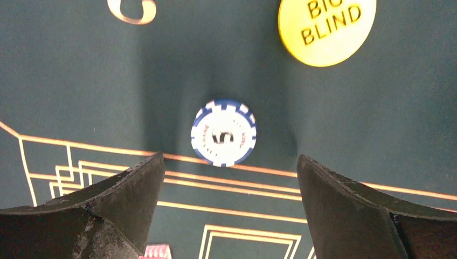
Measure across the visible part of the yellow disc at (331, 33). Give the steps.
True size ≈ 4.8 cm
Edges: (279, 33), (368, 33)
Size in the image = 368 − 279 = 89 px
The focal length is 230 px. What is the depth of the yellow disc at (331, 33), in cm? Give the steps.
Depth = focal length × true size ÷ size in the image = 230 × 4.8 ÷ 89 = 12.4 cm
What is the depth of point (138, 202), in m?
0.11
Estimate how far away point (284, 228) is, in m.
0.18
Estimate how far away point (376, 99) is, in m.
0.14
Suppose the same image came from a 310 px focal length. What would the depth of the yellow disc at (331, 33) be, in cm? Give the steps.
Depth = focal length × true size ÷ size in the image = 310 × 4.8 ÷ 89 = 16.7 cm
